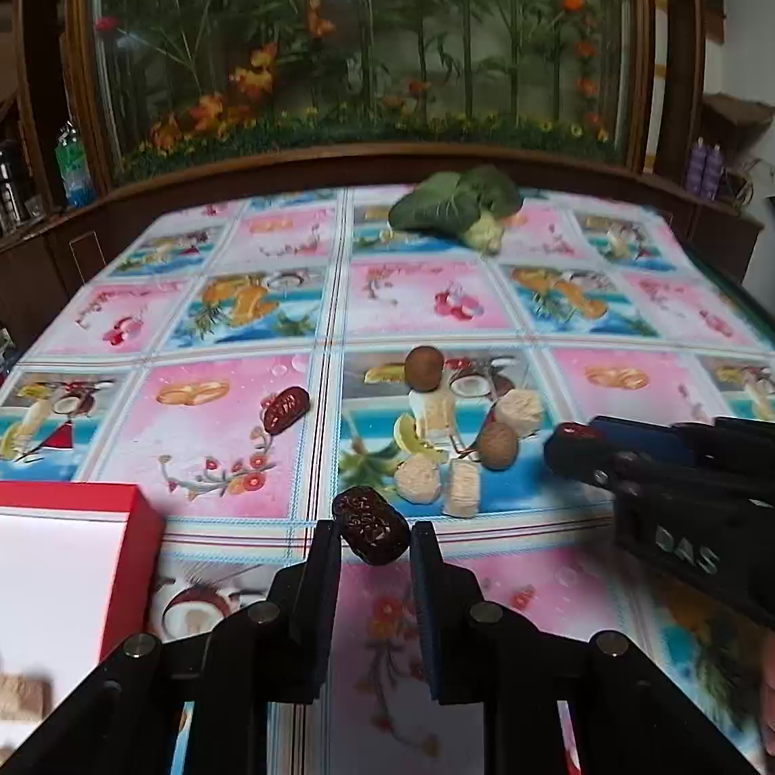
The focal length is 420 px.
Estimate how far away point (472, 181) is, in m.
0.381
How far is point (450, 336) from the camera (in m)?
0.288
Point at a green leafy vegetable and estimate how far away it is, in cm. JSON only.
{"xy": [461, 202], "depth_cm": 37.6}
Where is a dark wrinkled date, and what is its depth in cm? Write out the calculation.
Position in the image: (369, 525)
Endpoints: (337, 494), (399, 556)
Apparent span = √((399 − 337)² + (556 − 494)²) = 88 px
True span ≈ 2.6 cm
Depth = focal length × true span ÷ apparent span = 420 × 2.6 ÷ 88 = 12.4 cm
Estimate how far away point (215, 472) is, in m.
0.212
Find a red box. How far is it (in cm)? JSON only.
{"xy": [136, 507], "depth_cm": 15.7}
